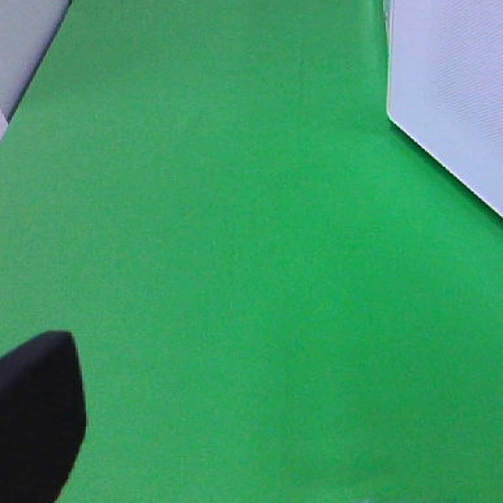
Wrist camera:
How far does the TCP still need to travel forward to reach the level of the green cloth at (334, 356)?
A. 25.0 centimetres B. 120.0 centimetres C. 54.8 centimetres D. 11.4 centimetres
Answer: A
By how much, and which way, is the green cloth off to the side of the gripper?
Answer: Left 0.1 centimetres
